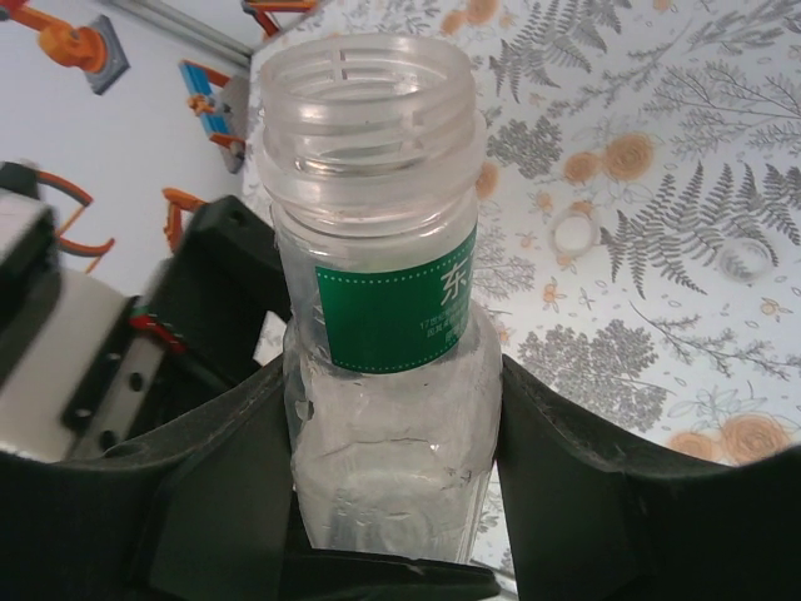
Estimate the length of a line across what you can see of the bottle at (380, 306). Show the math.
Physical span ≈ 12.3 cm
Edge pixels: (362, 36), (398, 553)
Span in pixels = sqrt((398 - 362)^2 + (553 - 36)^2) = 518 px
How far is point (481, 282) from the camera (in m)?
0.501
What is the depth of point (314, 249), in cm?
8.8
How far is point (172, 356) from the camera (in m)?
0.175
